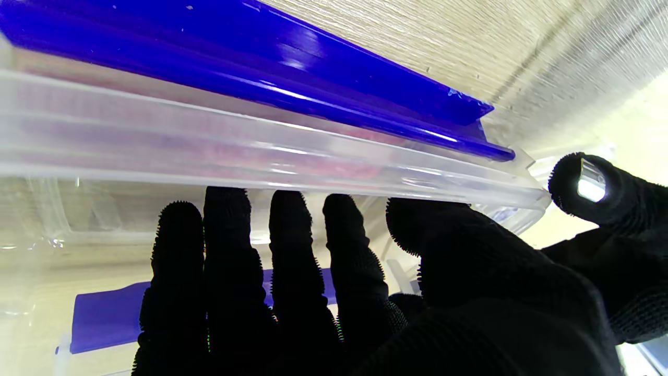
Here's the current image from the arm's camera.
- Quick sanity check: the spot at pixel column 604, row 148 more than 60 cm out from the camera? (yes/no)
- No.
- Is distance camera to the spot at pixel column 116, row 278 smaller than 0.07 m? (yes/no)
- No.
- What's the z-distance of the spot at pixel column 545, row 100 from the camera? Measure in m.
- Maybe 0.184 m.
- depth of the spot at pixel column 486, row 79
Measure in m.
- Around 0.150 m.
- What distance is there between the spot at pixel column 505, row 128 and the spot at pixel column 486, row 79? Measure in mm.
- Roughly 60 mm.
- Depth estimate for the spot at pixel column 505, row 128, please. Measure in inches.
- Estimated at 7.6 in.
